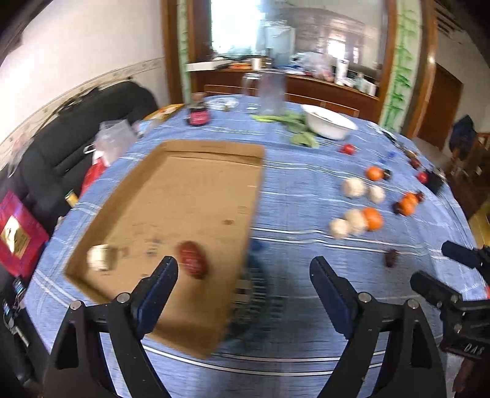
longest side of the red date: 0.044 meters.
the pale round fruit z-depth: 0.171 meters.
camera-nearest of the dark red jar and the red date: The red date.
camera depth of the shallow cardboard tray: 0.319 meters.
